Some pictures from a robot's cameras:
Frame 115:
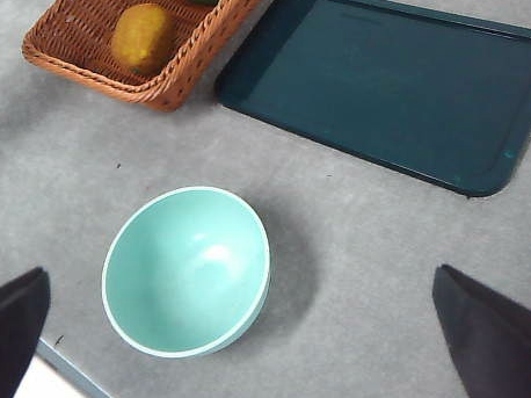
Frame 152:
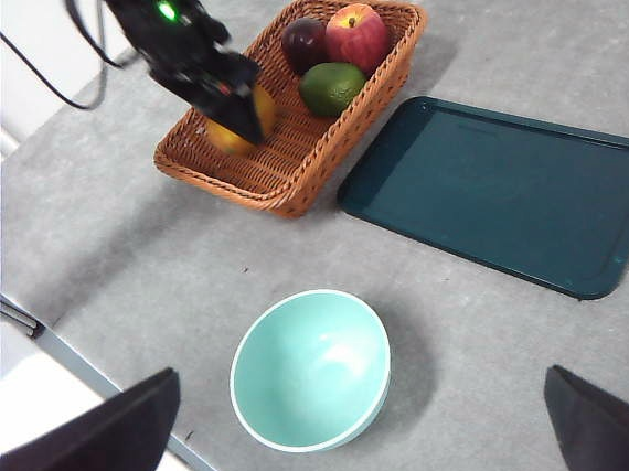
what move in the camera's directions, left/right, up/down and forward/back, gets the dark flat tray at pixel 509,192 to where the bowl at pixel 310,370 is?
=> 175 millimeters to the left; 152 millimeters down; 37 millimeters back.
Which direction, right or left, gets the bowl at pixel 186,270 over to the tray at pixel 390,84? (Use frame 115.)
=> Right.
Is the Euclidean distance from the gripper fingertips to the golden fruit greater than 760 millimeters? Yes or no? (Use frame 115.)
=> No.
